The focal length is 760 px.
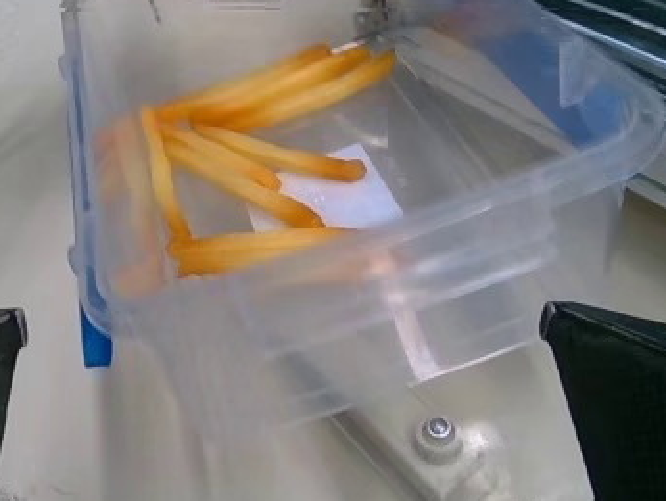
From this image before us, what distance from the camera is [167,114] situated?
300 millimetres

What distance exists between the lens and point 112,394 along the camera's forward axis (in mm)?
253

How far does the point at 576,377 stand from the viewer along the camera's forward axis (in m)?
0.098

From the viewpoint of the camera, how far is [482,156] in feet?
0.890

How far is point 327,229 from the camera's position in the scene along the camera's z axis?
0.253m

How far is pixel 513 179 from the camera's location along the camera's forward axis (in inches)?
6.62

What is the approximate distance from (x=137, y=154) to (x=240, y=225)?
45 mm

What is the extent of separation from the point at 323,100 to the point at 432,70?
0.044m

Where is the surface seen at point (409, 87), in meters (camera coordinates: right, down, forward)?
(0.030, -0.065, 0.310)

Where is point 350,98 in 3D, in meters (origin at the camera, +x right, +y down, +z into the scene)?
(0.006, -0.061, 0.312)

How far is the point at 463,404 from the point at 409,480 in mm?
28

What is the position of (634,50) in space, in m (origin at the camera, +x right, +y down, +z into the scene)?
(0.108, -0.072, 0.287)

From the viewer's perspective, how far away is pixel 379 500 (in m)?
0.215

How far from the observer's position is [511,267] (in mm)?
188

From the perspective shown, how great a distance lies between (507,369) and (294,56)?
0.167 meters

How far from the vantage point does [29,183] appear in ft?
1.128
